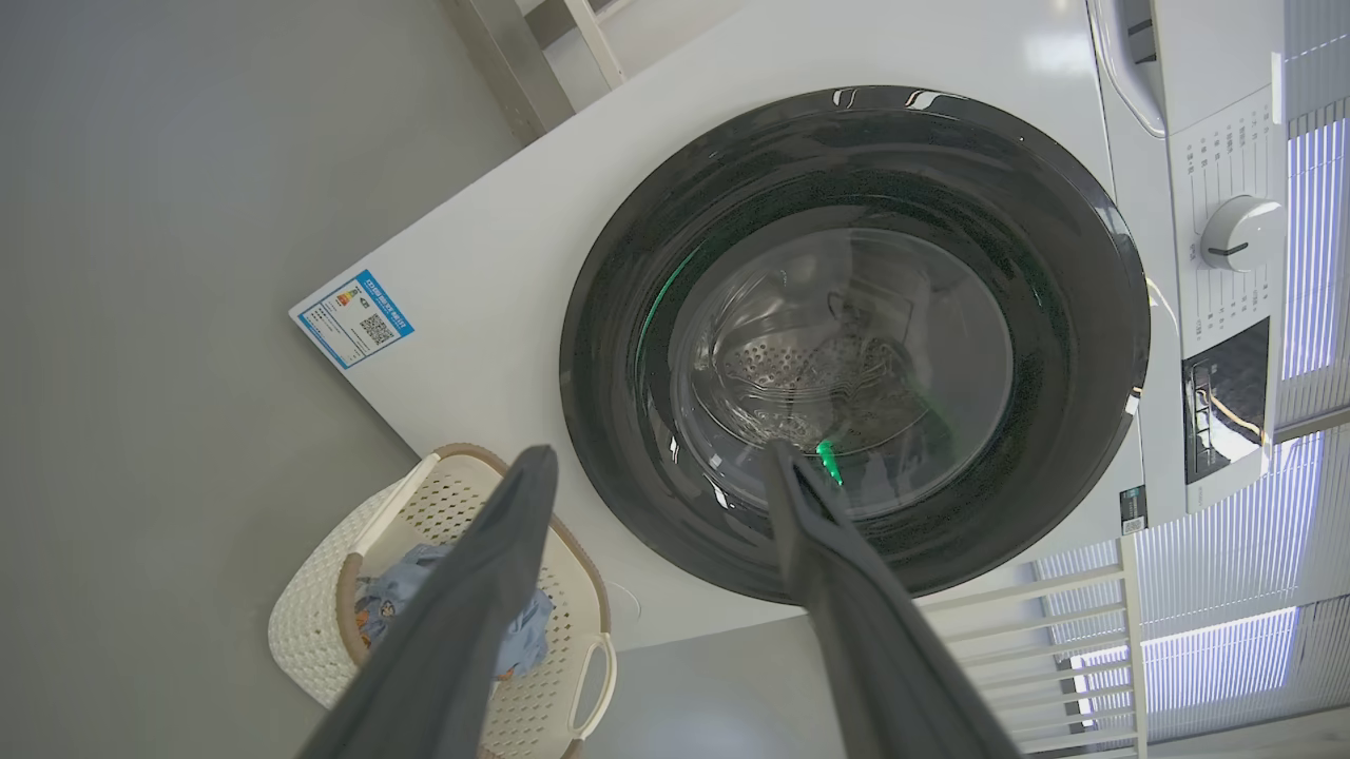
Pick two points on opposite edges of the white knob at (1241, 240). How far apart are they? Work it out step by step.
True size: about 5.4 cm
Edges: (1241, 195), (1241, 271)
Size in pixels = 271 - 195 = 76 px
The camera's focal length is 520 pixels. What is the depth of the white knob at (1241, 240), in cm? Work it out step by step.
Distance from the camera = focal length * true size / size in pixels = 520 * 5.4 / 76 = 36.9 cm
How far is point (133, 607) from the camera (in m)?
0.33
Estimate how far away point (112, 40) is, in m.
0.43
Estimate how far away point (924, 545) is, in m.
0.50
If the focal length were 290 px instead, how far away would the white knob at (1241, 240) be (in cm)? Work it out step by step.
Distance from the camera = focal length * true size / size in pixels = 290 * 5.4 / 76 = 20.6 cm
